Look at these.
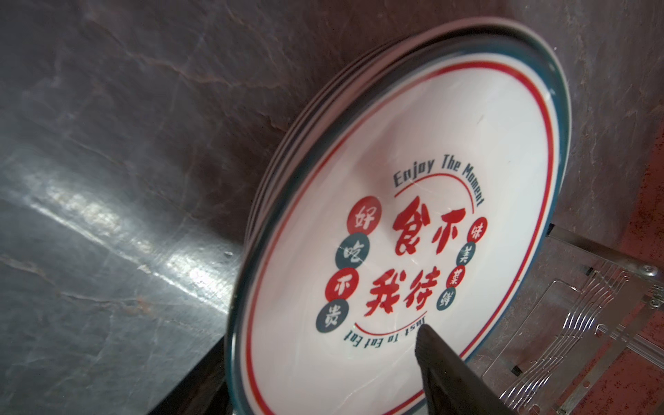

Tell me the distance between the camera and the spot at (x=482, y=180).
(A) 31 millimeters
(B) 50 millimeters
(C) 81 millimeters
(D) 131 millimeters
D
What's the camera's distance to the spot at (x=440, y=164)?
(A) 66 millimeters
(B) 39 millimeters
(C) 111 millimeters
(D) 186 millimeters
C
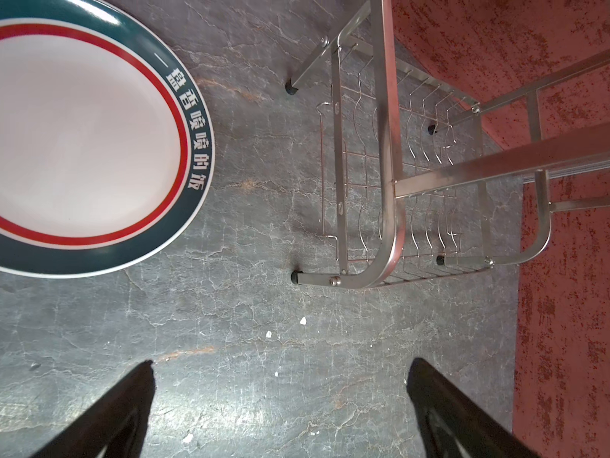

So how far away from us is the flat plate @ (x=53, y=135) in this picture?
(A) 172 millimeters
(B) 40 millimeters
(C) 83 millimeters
A
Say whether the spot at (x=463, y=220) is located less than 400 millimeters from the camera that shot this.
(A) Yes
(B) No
B
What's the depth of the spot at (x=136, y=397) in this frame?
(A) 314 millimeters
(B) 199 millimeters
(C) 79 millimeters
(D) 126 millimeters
C
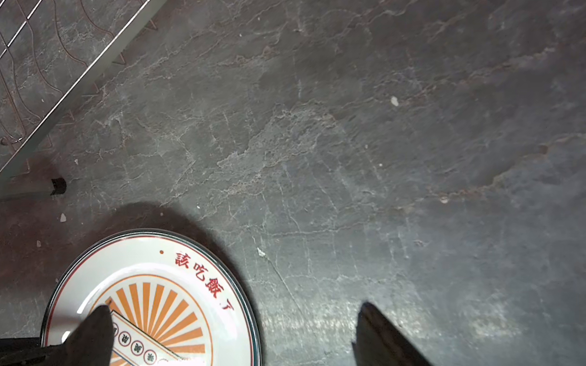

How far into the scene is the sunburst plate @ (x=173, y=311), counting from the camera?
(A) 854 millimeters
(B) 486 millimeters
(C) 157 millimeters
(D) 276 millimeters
D
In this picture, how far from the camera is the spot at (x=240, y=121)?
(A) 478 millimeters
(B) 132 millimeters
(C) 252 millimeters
C
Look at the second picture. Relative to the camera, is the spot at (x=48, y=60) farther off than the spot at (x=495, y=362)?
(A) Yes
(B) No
B
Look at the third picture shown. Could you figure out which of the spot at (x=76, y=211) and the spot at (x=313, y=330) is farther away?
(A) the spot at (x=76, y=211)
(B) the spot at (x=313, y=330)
A
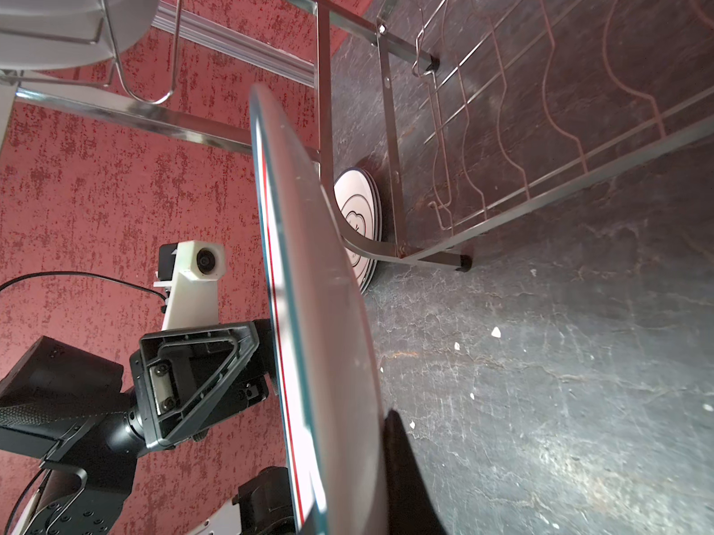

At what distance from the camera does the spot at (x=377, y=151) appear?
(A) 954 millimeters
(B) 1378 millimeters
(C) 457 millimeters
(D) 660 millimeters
C
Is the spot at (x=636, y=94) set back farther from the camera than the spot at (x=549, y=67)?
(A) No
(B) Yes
A
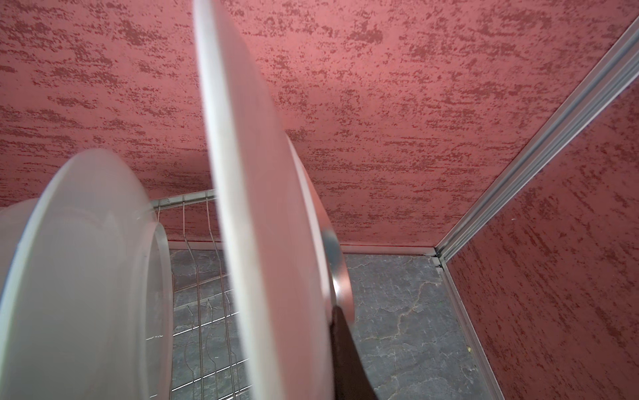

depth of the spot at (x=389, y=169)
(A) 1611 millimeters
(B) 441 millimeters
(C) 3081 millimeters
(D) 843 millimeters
B
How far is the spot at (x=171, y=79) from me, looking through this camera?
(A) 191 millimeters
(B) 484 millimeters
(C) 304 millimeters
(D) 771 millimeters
C
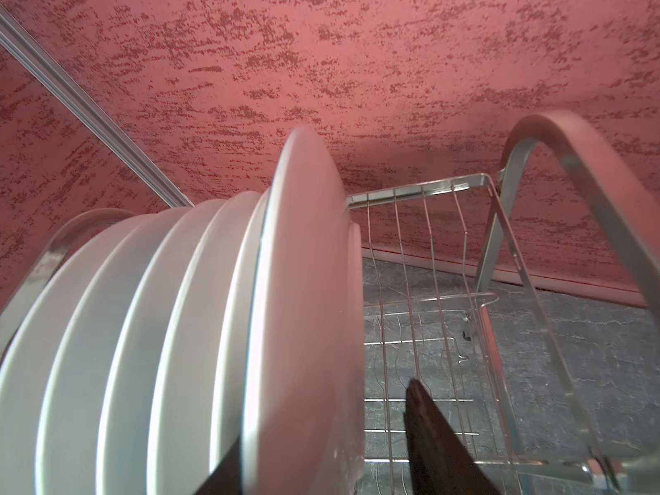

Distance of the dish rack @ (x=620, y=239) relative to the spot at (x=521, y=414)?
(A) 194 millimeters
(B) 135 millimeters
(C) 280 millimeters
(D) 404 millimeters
D
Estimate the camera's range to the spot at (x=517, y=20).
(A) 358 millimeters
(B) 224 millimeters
B
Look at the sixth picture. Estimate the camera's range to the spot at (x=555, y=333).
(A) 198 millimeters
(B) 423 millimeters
B
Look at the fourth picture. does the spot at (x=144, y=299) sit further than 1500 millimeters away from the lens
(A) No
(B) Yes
A
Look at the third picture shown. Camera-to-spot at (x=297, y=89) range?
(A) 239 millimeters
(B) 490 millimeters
A
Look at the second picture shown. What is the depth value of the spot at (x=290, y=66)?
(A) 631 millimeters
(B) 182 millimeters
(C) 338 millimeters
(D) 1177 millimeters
C
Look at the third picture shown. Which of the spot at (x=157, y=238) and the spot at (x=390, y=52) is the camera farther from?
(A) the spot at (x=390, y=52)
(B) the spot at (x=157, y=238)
B
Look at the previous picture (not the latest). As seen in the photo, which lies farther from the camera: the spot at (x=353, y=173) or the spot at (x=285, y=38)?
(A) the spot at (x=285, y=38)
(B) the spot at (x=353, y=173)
B
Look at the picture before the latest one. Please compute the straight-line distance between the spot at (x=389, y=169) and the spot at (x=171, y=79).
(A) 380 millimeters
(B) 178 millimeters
A
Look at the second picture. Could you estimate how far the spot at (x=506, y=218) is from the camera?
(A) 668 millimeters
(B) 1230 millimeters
A
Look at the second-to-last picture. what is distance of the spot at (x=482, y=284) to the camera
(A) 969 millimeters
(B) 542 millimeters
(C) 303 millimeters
B
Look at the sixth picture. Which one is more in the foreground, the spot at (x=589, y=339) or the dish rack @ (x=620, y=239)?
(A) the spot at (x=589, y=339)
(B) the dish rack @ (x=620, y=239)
B
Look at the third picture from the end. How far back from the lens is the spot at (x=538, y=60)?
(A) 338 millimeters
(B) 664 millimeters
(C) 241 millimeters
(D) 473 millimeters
C
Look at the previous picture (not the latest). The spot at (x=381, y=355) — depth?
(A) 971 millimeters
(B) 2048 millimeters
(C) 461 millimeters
C
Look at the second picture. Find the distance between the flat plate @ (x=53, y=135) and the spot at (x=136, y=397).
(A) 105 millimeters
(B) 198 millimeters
B
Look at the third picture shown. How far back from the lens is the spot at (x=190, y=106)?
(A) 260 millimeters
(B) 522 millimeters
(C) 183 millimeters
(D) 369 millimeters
A
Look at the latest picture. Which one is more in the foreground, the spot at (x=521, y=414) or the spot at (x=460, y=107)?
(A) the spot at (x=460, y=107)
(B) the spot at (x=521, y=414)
A
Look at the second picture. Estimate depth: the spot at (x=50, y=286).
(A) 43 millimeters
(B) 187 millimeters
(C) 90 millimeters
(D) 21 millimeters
B
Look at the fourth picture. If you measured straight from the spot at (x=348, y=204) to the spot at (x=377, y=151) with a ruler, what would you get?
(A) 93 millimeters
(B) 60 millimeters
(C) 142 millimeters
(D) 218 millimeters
A
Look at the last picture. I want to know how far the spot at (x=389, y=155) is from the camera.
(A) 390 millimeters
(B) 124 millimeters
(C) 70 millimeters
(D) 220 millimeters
A
